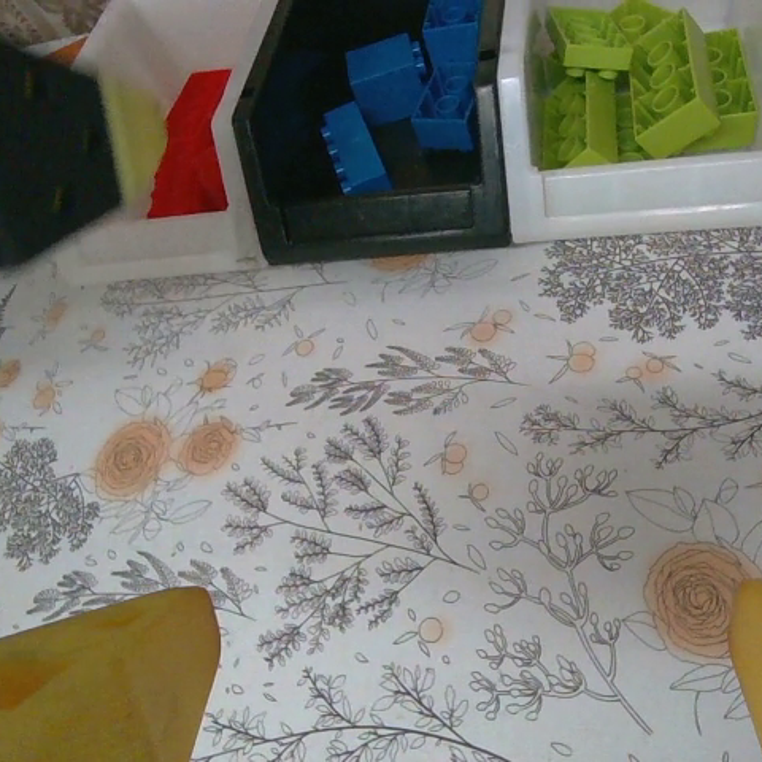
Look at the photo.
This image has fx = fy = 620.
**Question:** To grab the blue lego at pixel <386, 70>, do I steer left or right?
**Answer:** Pretty sure it's left.

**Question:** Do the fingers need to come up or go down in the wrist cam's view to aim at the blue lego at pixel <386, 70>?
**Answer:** That's a move up.

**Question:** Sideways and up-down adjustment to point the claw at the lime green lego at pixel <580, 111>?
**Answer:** I'd say 5.5 centimetres to the right and 6.3 centimetres up.

